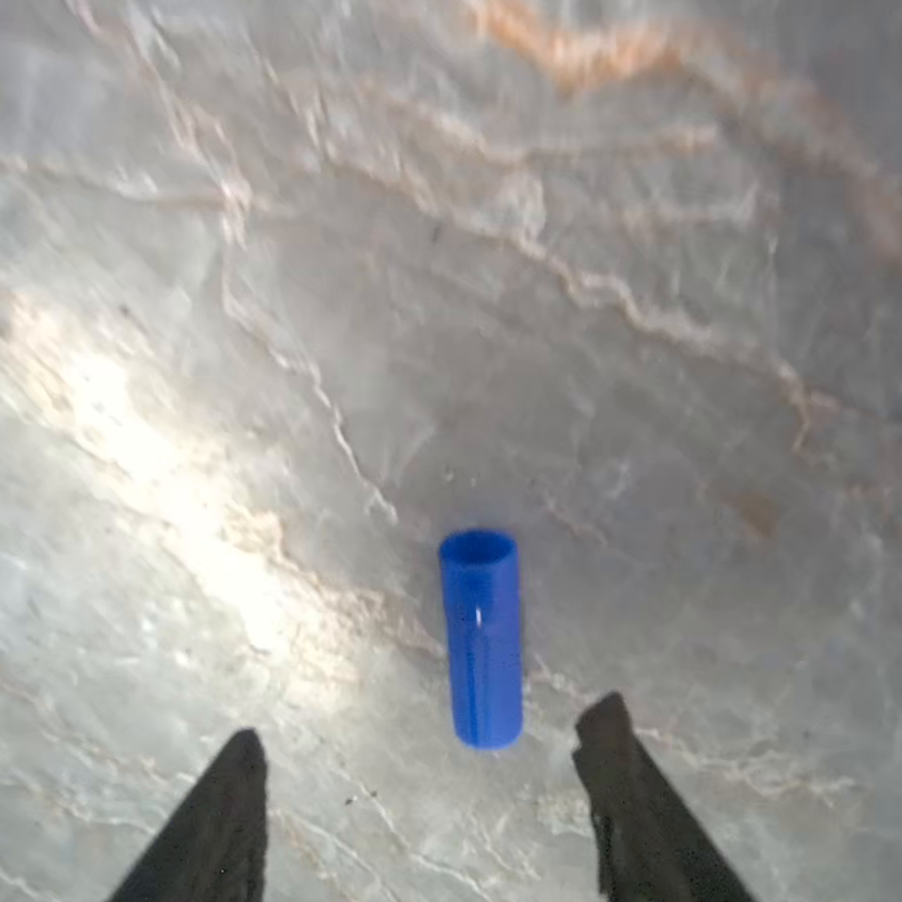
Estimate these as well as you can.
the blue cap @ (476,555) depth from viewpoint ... 0.123 metres
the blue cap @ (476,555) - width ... 0.013 metres
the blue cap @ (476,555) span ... 0.038 metres
